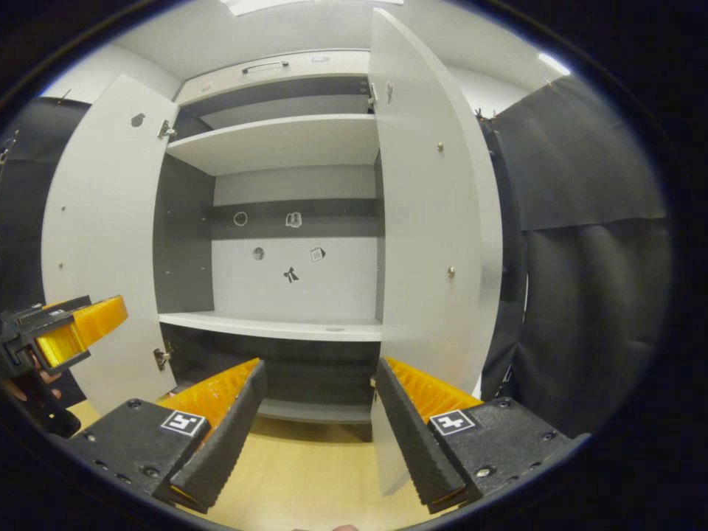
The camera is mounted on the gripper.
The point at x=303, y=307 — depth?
In this image, the depth of the point at x=303, y=307 is roughly 0.608 meters.

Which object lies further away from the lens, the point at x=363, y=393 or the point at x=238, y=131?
Looking at the point at x=363, y=393 and the point at x=238, y=131, the one further back is the point at x=363, y=393.

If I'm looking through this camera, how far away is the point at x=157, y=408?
The point at x=157, y=408 is at a depth of 0.053 meters.

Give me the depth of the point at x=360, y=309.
Looking through the camera, the point at x=360, y=309 is about 0.614 meters away.

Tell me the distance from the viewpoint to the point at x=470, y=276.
The distance between the lens and the point at x=470, y=276 is 0.115 meters.

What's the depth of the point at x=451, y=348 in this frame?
By my estimate, the point at x=451, y=348 is 0.127 meters from the camera.

